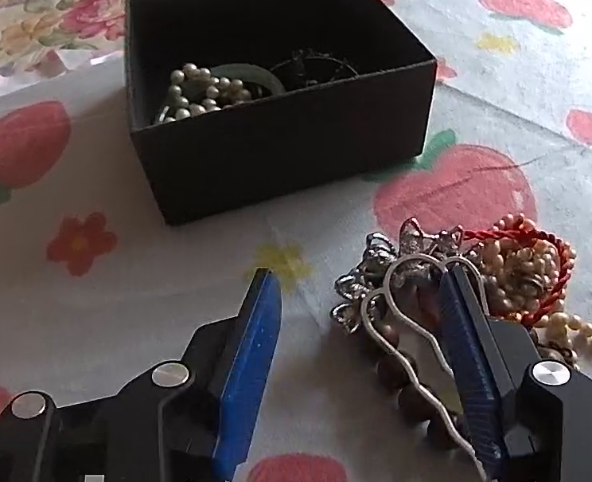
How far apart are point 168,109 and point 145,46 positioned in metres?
0.045

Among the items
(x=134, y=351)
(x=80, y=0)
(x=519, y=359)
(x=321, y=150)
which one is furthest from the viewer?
(x=80, y=0)

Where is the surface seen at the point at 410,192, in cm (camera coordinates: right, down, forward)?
(5.2, -2.2, 22.0)

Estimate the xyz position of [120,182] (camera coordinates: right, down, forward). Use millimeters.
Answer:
(-89, -27, 234)

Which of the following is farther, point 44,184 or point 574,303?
point 44,184

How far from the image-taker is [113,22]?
2.872ft

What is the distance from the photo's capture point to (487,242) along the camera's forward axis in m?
0.191

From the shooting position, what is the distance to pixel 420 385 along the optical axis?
0.153 metres

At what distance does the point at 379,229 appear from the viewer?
0.210 metres

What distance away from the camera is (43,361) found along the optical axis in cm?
17.9

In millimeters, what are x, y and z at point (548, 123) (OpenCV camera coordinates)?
(141, -63, 243)

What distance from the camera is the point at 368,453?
0.155 m

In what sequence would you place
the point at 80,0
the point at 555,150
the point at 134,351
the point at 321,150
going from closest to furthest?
the point at 134,351 → the point at 321,150 → the point at 555,150 → the point at 80,0

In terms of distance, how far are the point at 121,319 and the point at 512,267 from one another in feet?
0.521

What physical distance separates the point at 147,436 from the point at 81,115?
249 mm

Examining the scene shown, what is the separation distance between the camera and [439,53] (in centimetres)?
28.7

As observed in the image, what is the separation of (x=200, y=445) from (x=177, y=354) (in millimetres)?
113

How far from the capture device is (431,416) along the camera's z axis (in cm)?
15.5

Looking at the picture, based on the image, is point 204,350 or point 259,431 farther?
point 259,431

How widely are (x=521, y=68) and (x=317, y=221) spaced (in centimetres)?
17.8

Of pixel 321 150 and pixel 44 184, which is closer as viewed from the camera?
pixel 321 150

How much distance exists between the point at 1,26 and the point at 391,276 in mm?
1147

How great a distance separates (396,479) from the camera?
148 millimetres
